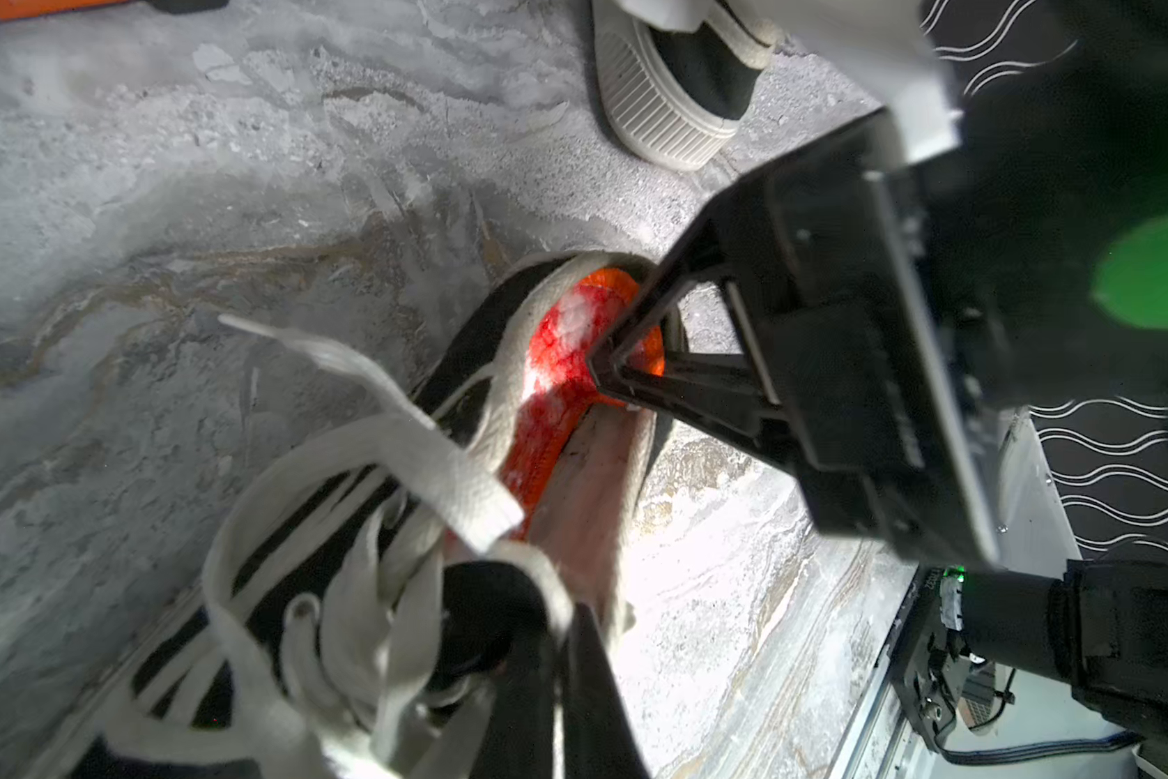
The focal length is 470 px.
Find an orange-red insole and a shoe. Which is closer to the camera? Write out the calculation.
Orange-red insole: at (562, 395), depth ≈ 16.0 cm
Shoe: at (678, 81), depth ≈ 21.1 cm
Comparison: 16.0 < 21.1
Closer: orange-red insole
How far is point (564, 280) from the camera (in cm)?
14.7
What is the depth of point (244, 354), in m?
0.15
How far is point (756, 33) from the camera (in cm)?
19.3
